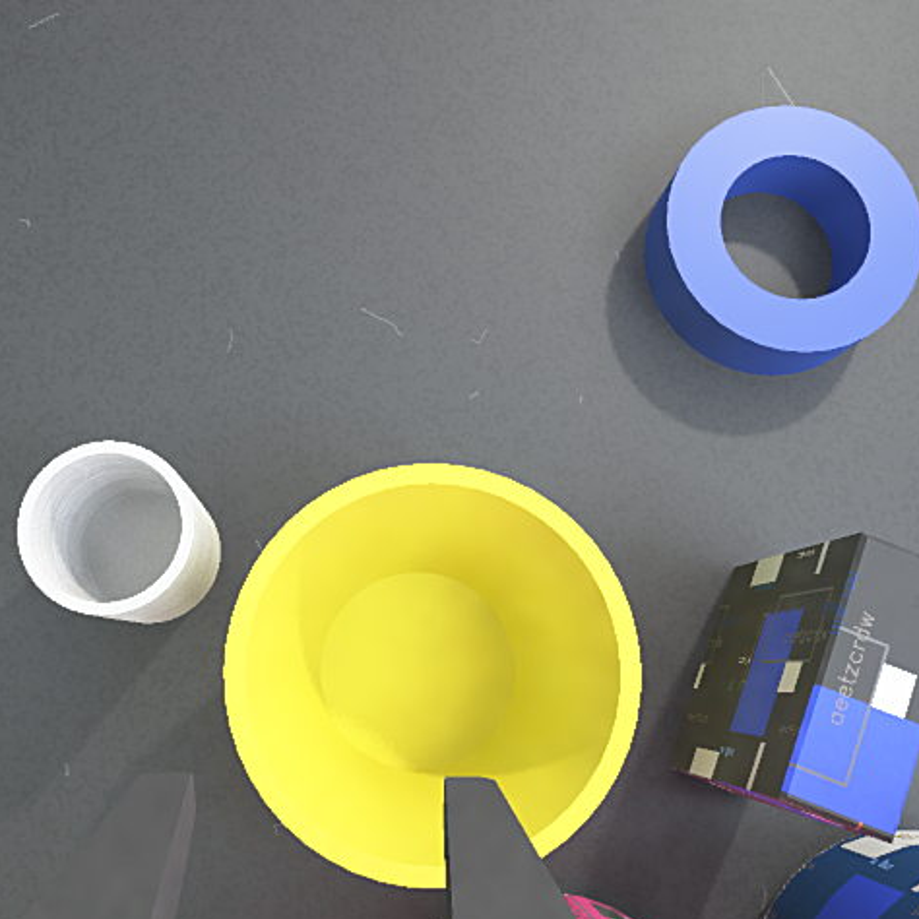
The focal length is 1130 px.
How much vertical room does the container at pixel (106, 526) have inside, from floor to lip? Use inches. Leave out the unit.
1.7
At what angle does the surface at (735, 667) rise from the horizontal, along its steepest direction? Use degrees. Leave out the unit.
90
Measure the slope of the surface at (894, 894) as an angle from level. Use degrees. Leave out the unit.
90
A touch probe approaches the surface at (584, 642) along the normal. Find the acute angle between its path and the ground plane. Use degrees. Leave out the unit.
13
